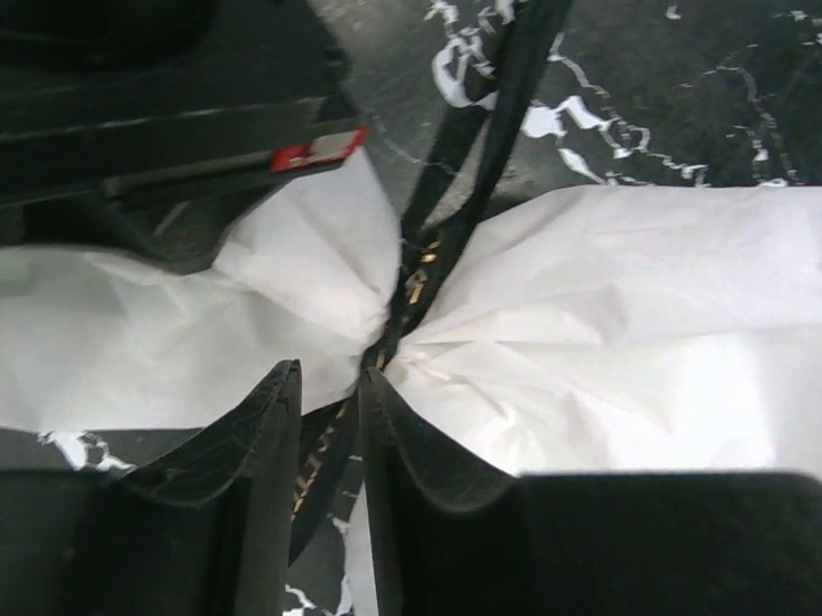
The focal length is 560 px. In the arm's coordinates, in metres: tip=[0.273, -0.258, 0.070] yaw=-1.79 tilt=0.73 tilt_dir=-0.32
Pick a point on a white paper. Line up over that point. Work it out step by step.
White paper: at (35, 340)
Where the gripper would land: (321, 358)
Error right in the picture ~ -0.086 m
Error up in the picture ~ 0.005 m
Picture right, in the arm's axes = (cos(yaw), sin(yaw)) = (cos(-1.79), sin(-1.79)) = (-0.217, -0.976)
Picture up, in the arm's axes = (-sin(yaw), cos(yaw)) = (0.976, -0.217)
Move = error right * picture right + error up * picture up = -0.086 * (-0.217, -0.976) + 0.005 * (0.976, -0.217) = (0.024, 0.083) m
Target = tip + move = (0.273, -0.258) + (0.024, 0.083) = (0.297, -0.175) m
Length of the move = sqrt(0.024**2 + 0.083**2) = 0.086 m
Already lined up (within 0.02 m)? 0.086 >= 0.02, so no
